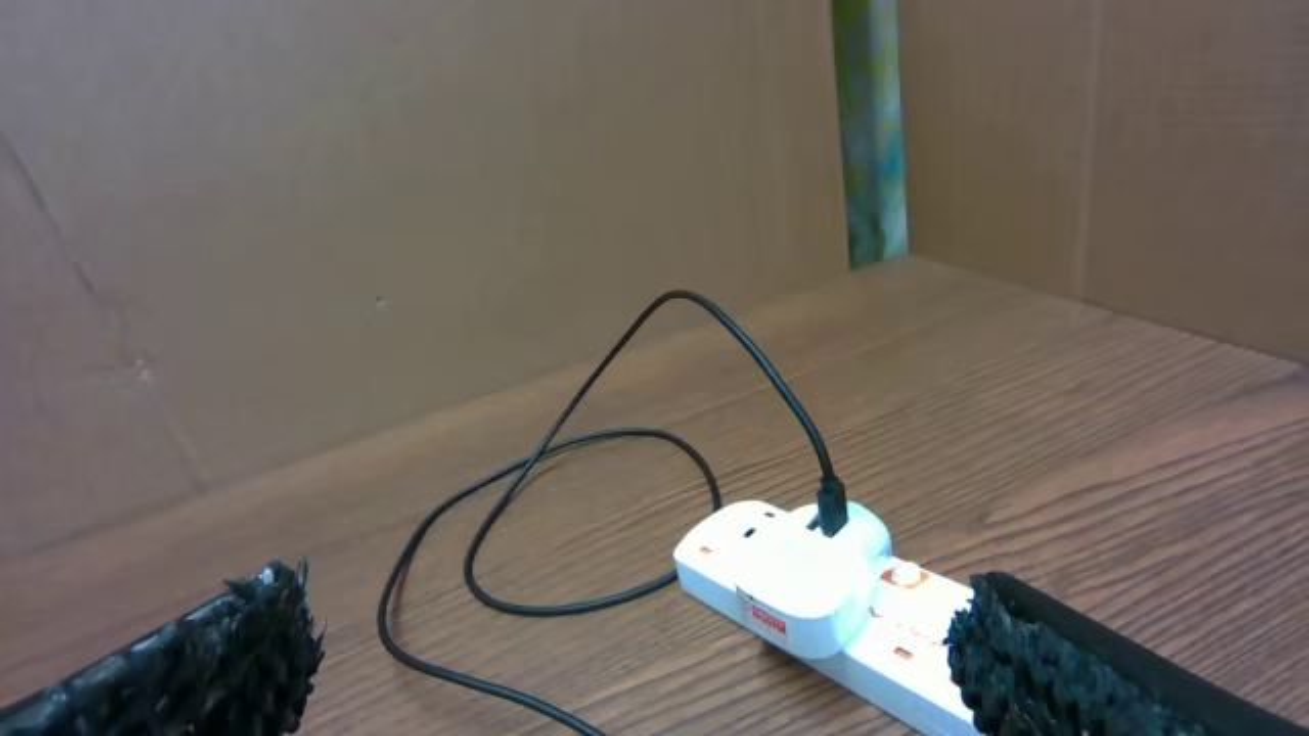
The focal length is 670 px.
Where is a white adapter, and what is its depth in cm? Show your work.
Pixel: (839, 602)
Endpoints: (812, 664), (889, 534)
Apparent size = √((889 - 812)² + (664 - 534)²) = 151 px
Real size ≈ 6.5 cm
Depth = focal length × real size / apparent size = 670 × 6.5 / 151 = 28.8 cm
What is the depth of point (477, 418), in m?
0.608
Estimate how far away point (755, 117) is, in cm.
64.1
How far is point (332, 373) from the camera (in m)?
0.583
